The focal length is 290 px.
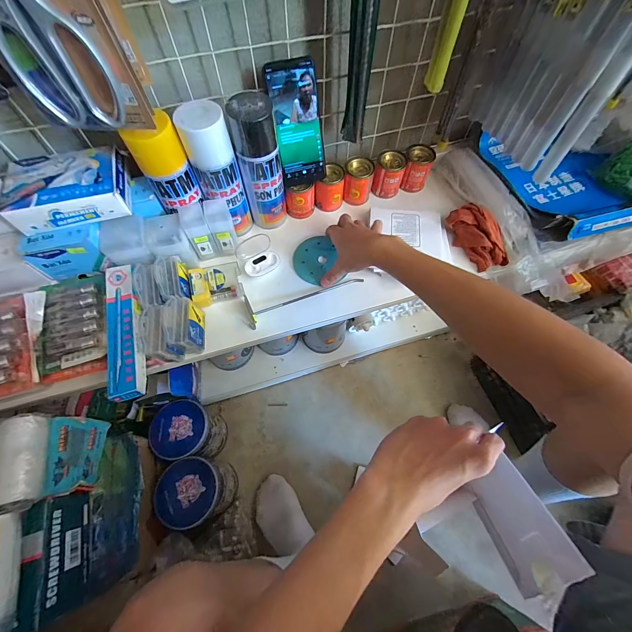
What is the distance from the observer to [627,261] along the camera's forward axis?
71.1 centimetres

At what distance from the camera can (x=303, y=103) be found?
43.9 centimetres

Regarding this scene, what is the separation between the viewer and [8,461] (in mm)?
324

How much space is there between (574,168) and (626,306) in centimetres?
39.3

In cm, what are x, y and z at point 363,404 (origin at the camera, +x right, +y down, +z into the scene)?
(12.7, 23.3, 77.2)

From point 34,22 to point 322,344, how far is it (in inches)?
24.59

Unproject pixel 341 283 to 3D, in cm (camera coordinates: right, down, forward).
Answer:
(4.4, -5.7, 51.0)

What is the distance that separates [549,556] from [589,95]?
532 millimetres

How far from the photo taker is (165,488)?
54.1cm

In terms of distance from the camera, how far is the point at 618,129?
20.82 inches

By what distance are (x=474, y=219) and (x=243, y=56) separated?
43.6cm

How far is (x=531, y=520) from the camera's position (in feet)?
1.031

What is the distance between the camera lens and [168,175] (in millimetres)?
405

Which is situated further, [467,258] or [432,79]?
[467,258]

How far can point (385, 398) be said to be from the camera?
0.774 metres

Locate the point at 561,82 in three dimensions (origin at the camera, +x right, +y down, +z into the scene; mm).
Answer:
(324, -308, 386)

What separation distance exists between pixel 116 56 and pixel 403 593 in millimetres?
919

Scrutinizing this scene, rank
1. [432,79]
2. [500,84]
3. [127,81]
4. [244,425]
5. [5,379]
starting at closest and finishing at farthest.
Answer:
[127,81]
[5,379]
[432,79]
[500,84]
[244,425]

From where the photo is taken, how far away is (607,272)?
2.304 ft

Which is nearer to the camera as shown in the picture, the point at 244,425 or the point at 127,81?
the point at 127,81

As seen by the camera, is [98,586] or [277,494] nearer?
[98,586]

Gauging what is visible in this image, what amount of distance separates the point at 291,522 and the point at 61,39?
766 mm

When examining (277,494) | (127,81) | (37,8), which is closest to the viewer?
(37,8)
